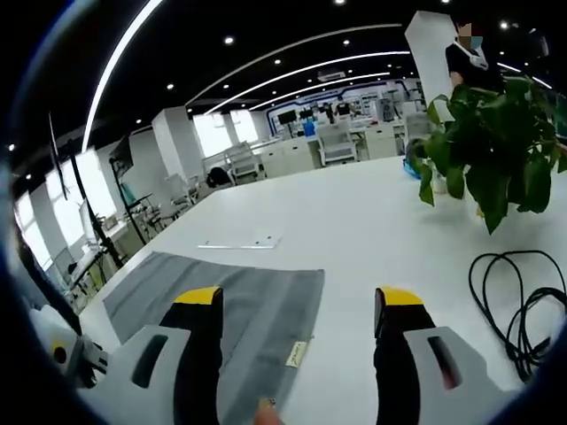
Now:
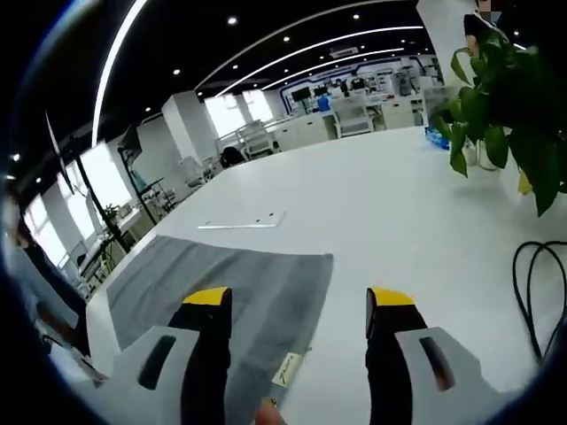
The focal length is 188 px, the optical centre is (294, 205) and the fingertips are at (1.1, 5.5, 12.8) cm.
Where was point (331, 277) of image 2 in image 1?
[323, 289]
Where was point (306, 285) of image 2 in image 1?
[303, 296]
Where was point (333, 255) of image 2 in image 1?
[324, 270]
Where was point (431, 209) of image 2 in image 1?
[403, 232]
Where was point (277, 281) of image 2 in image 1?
[279, 293]
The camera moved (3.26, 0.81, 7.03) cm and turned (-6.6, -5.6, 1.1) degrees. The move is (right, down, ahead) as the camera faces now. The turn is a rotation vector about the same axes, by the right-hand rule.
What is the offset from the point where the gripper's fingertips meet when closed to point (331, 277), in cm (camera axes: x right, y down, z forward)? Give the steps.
In image 1: (323, 289)
Lens distortion: too large to triangulate
Depth by eye ≈ 22.4 cm
Right of the camera ≈ 4.7 cm
Down from the camera ≈ 9.1 cm
Offset = (right, down, depth) - fingertips = (4.7, 9.1, 22.4) - (1.1, 5.5, 12.8) = (3.6, 3.6, 9.6) cm
If I closed now, would that point be between the fingertips? no
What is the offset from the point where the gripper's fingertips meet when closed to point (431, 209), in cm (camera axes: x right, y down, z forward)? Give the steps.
In image 1: (403, 232)
Lens distortion: too large to triangulate
Depth by eye ≈ 24.7 cm
Right of the camera ≈ 22.5 cm
Down from the camera ≈ 0.6 cm
Offset = (right, down, depth) - fingertips = (22.5, 0.6, 24.7) - (1.1, 5.5, 12.8) = (21.4, -4.9, 11.9) cm
If I closed now, would that point be between the fingertips? no
